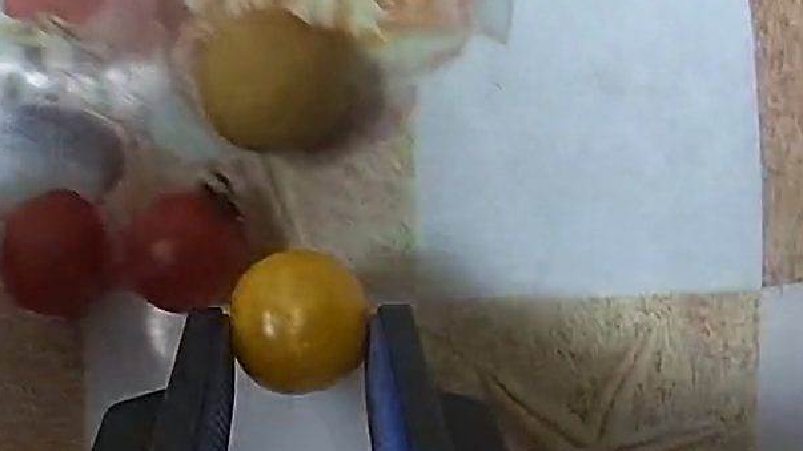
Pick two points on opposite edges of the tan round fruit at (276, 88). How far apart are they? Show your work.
Physical size ≈ 2.5 cm
Edge pixels: (276, 8), (276, 150)
Size in pixels = 150 − 8 = 142 px
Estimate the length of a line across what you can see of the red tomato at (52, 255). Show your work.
Physical size ≈ 2.4 cm
Edge pixels: (52, 192), (52, 315)
Size in pixels = 315 − 192 = 123 px
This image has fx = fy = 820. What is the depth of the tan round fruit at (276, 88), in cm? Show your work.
Distance = focal length × physical size ÷ size in pixels = 820 × 2.5 ÷ 142 = 14.4 cm
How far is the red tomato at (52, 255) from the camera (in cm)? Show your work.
Distance = focal length × physical size ÷ size in pixels = 820 × 2.4 ÷ 123 = 16.0 cm
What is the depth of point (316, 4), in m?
0.16
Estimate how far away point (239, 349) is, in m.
0.12
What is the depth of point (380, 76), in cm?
15.4
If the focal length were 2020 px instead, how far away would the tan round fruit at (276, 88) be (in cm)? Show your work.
Distance = focal length × physical size ÷ size in pixels = 2020 × 2.5 ÷ 142 = 35.6 cm
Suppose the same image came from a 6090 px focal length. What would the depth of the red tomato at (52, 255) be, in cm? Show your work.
Distance = focal length × physical size ÷ size in pixels = 6090 × 2.4 ÷ 123 = 118.8 cm
